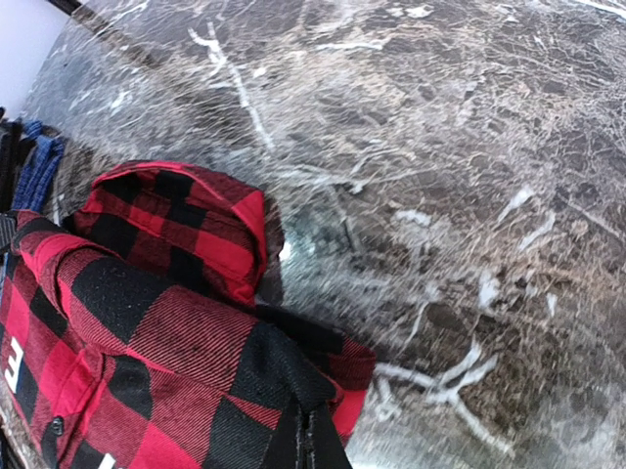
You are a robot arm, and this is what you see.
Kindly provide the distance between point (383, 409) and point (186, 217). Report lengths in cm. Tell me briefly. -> Between point (383, 409) and point (186, 217), the distance is 14.4 cm.
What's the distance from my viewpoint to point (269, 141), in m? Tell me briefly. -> Looking through the camera, point (269, 141) is about 0.185 m away.
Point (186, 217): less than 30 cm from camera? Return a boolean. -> True
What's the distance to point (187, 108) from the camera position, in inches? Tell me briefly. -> The camera sees point (187, 108) at a depth of 8.7 in.
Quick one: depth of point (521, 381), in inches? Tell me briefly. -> The depth of point (521, 381) is 4.5 in.
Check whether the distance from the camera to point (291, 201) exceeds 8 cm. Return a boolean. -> True
